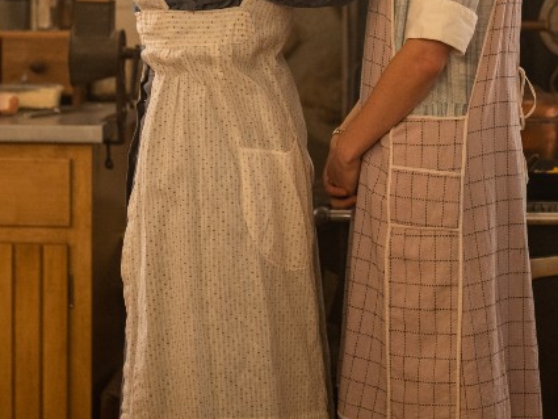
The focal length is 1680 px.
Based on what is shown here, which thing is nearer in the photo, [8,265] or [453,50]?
[453,50]

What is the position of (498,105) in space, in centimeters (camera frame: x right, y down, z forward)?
(34, -16, 258)

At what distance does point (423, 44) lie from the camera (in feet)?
8.11

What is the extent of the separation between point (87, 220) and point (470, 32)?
102 centimetres

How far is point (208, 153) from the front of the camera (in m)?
2.65

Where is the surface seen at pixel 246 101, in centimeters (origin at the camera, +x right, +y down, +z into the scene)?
(-5, -17, 267)

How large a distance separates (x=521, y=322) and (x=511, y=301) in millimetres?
38

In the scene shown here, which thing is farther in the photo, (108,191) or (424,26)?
(108,191)

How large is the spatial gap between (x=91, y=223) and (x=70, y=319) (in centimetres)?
19

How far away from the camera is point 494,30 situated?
2.55 metres

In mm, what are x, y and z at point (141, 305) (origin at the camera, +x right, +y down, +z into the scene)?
(-219, 152, 2693)

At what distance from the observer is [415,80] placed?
249 centimetres

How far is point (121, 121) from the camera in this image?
10.8ft

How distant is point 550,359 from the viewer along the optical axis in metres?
3.07

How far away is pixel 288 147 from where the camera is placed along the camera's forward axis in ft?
8.80

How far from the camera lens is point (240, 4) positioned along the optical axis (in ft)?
8.67

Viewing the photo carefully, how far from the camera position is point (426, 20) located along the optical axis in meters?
2.46

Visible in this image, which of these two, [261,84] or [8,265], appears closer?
[261,84]

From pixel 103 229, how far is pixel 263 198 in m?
0.74

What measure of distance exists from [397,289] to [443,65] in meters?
0.35

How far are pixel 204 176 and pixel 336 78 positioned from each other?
1159 millimetres
